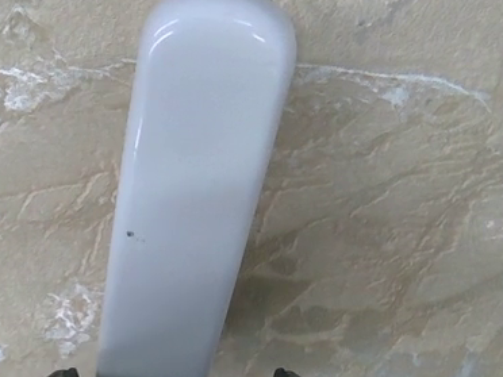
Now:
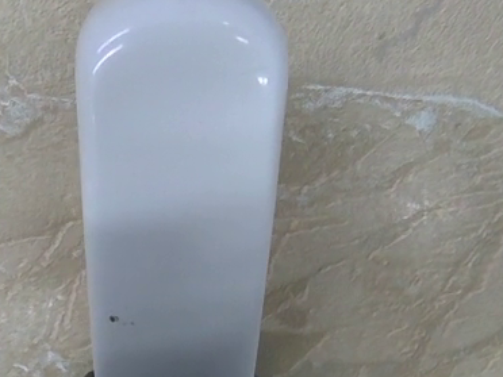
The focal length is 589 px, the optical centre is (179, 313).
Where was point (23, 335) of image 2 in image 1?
[57, 269]
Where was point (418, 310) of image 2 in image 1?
[394, 265]
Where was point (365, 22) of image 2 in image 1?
[347, 11]
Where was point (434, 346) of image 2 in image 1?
[409, 299]
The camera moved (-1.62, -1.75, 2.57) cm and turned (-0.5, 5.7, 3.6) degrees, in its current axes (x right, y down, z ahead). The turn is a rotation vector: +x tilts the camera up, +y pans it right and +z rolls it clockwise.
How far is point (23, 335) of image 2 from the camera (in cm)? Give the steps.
In image 1: (57, 269)
Lens distortion: small
Corrected for the turn = (57, 269) rotated by (0.5, -5.7, -3.6) degrees = (-8, 272)
Disparity in y = 272 - 335 = -63 px
Pixels from centre = 272 - 313 = -41 px
Depth = (focal length * move down - pixels from centre * move ahead) / disparity = (589 * (-1.75) - (-41) * 2.57) / (-63) = (-1030.75 - (-105.37)) / (-63) = -925.38 / (-63) = 14.7 cm
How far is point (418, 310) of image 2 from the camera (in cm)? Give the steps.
In image 1: (394, 265)
Lens distortion: small
Corrected for the turn = (394, 265) rotated by (0.5, -5.7, -3.6) degrees = (326, 250)
Disparity in x = 326 - 418 = -92 px
Pixels from centre = 326 - 179 = 147 px
Depth = (focal length * move right - pixels from centre * move ahead) / disparity = (589 * (-1.62) - 147 * 2.57) / (-92) = (-954.18 - 377.79) / (-92) = -1331.97 / (-92) = 14.5 cm
